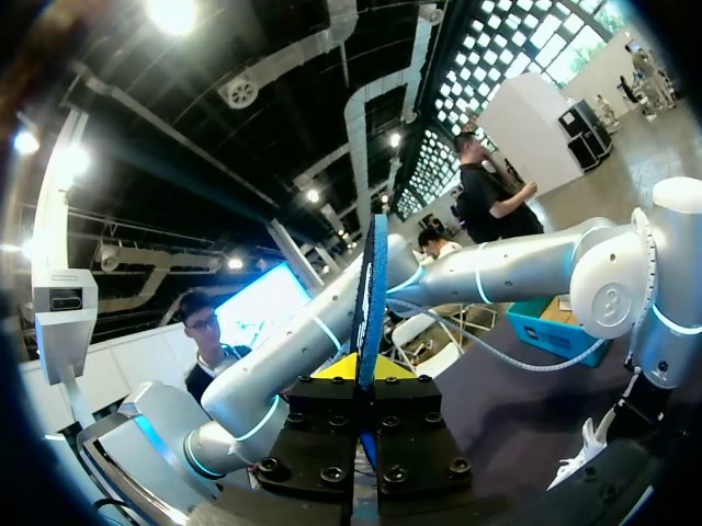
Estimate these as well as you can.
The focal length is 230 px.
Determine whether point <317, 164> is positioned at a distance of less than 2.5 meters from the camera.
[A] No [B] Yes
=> A
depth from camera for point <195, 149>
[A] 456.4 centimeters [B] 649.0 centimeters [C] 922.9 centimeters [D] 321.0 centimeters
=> D
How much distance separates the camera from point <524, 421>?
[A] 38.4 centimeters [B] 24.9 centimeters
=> A
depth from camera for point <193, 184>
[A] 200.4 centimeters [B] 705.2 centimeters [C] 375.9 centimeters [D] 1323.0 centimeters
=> C
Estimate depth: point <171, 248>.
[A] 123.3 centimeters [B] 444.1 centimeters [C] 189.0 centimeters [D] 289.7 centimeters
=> B
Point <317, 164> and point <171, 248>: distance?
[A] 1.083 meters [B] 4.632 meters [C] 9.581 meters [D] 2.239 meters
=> B
